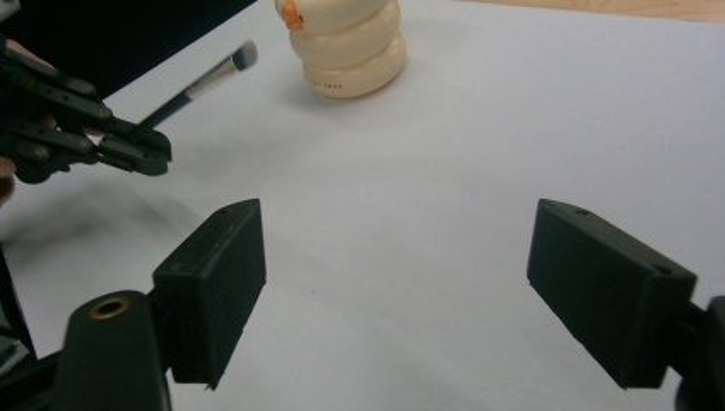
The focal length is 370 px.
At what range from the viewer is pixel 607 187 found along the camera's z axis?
8.75 inches

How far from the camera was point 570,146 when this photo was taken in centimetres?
24.9

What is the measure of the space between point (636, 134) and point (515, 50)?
135mm

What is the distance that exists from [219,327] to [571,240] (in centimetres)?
7.7

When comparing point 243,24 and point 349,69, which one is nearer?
point 349,69

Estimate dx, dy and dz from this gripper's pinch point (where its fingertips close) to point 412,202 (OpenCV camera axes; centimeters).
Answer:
(2.6, -0.8, 14.1)

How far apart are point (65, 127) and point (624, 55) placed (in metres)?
0.422

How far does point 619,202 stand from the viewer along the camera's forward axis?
214mm

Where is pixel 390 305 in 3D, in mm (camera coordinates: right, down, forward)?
(16, 57, 211)

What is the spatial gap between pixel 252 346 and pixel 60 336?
150 millimetres

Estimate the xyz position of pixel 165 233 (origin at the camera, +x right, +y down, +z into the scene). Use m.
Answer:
(-0.157, 0.023, 0.296)

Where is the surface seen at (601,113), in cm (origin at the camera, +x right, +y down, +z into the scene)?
(16.8, -6.4, 25.9)

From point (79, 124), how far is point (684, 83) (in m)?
0.422

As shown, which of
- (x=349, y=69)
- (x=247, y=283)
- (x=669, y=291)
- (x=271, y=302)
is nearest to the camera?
(x=669, y=291)

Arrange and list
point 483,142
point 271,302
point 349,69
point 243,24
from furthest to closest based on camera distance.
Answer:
1. point 243,24
2. point 349,69
3. point 483,142
4. point 271,302

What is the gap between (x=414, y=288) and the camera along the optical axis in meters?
0.214

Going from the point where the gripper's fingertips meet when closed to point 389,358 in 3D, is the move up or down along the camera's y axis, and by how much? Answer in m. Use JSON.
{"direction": "down", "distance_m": 0.073}

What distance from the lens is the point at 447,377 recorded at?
0.181 meters

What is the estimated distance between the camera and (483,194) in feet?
0.797

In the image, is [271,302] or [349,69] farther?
[349,69]

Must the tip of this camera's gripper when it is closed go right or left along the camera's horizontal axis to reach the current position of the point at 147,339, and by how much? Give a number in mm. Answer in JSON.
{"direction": "left", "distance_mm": 41}

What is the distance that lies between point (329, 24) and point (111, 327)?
0.280 metres

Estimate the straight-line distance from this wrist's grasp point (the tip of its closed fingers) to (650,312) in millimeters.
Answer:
64

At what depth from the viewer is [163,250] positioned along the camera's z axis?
0.934ft

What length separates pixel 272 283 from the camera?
0.241 meters

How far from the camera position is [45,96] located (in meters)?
0.237

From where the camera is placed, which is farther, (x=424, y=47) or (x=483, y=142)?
(x=424, y=47)
